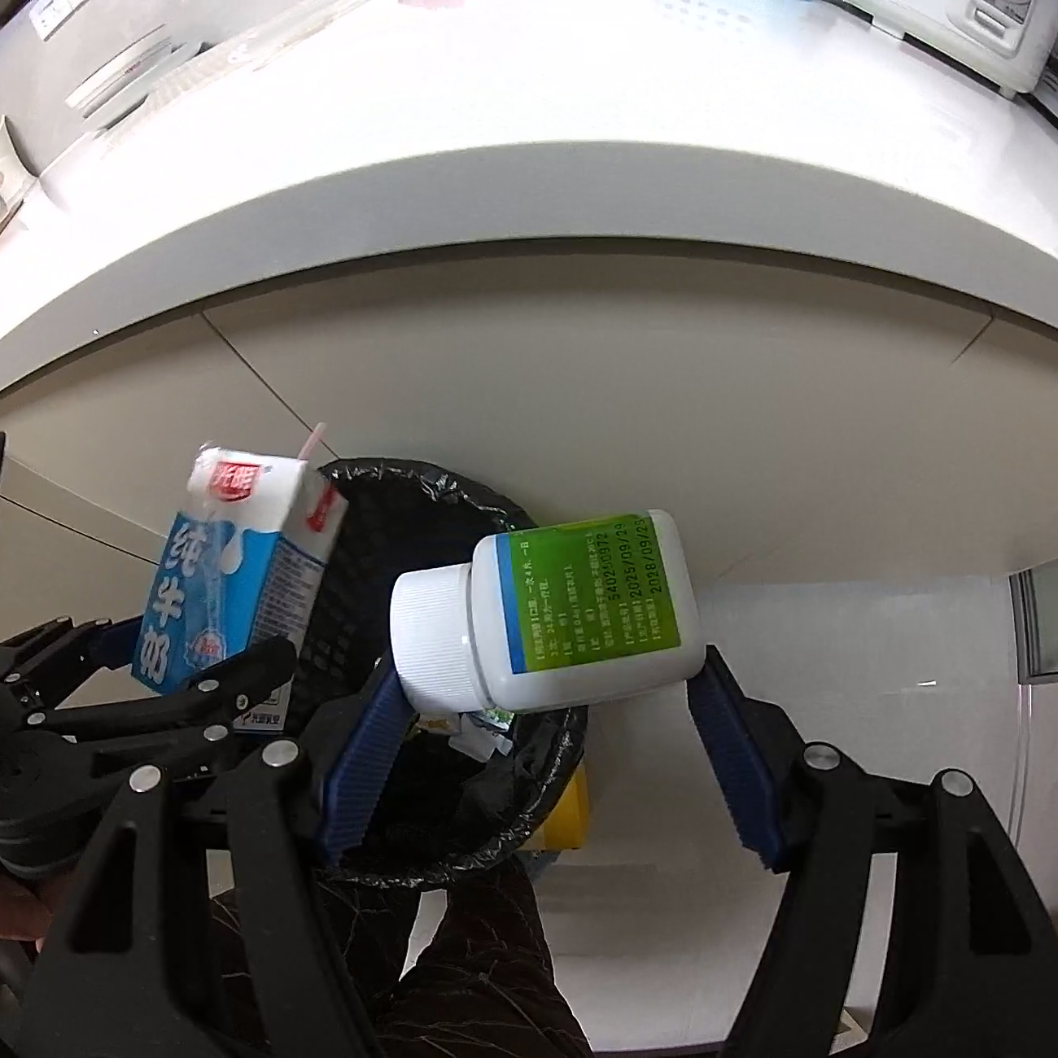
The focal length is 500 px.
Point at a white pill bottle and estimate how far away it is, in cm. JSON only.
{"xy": [583, 611], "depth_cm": 10.1}
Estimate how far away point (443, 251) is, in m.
0.166
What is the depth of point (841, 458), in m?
0.317
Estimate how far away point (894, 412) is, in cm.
25.0
